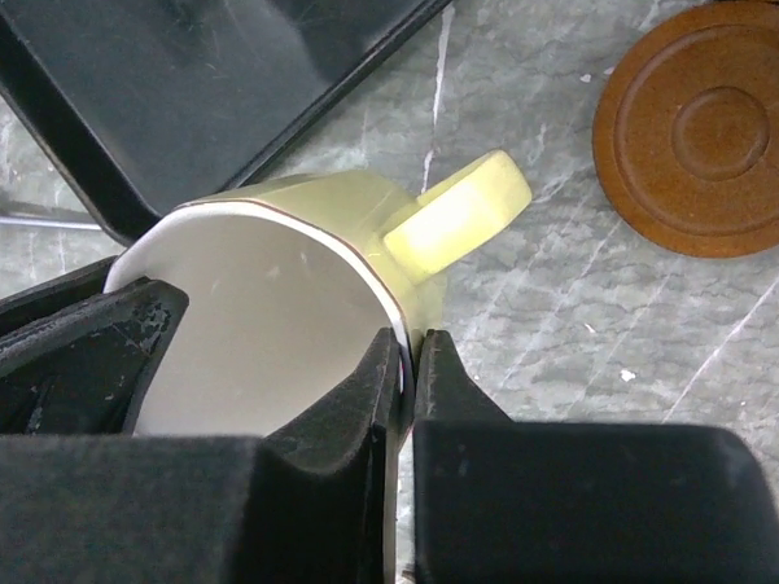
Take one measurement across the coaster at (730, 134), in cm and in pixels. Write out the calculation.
True span ≈ 10.8 cm
Edges: (727, 3), (727, 257)
Apparent span = 257 - 3 = 254 px
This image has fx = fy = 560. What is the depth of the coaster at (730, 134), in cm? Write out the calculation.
Depth = focal length · true span / apparent span = 560 · 10.8 / 254 = 23.8 cm
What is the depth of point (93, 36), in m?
0.310
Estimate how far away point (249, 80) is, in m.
0.296
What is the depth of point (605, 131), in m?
0.253
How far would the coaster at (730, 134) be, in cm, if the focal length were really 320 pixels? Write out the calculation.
Depth = focal length · true span / apparent span = 320 · 10.8 / 254 = 13.6 cm
